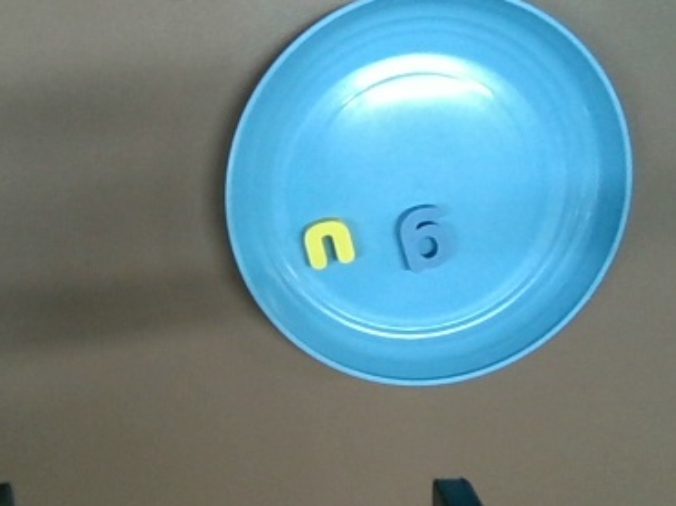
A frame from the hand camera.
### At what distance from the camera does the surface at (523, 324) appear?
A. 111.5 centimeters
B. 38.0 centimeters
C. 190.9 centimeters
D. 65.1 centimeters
B

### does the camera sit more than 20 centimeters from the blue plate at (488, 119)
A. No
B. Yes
B

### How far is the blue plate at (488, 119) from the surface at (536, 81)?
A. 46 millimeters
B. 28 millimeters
B

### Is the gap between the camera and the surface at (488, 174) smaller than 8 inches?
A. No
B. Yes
A

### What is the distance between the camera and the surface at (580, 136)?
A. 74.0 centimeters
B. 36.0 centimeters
B

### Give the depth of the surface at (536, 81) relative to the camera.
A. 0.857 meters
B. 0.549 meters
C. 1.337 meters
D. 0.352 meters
D

